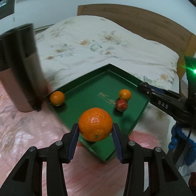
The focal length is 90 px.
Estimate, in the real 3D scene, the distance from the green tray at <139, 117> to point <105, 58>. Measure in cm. Around 35.5 cm, point to point.
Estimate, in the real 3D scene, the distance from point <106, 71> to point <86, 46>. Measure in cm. Around 29.5 cm, point to point.
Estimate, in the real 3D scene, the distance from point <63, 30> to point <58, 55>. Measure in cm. Around 46.7 cm, point to point.
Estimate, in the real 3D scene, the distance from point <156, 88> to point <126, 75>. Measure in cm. Around 17.9 cm, point to point.
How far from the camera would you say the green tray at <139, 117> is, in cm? About 21.4 cm.
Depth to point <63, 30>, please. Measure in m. Approximately 0.648 m.
